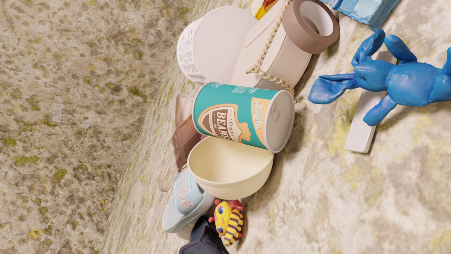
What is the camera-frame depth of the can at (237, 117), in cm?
54.9
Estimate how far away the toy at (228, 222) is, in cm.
59.8
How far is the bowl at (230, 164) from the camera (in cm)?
57.3
